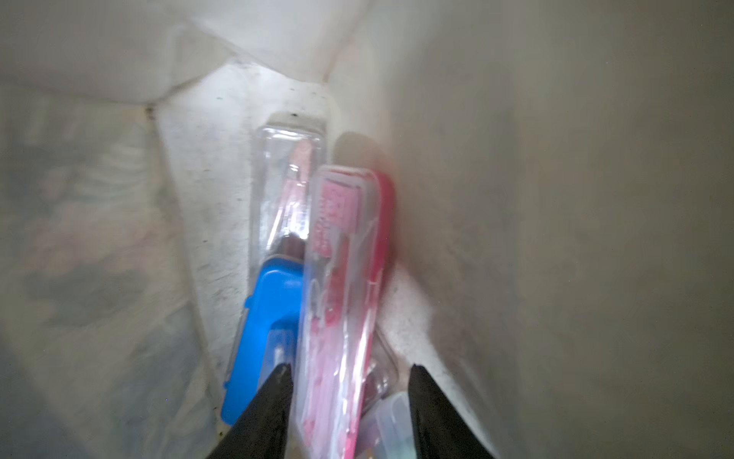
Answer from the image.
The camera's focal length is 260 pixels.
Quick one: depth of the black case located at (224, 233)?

The camera can't see the black case from here.

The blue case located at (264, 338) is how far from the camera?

Its depth is about 16.4 cm.

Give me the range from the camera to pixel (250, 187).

Looks like 17.0 cm.

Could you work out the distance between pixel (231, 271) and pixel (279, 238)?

Around 4.5 cm.

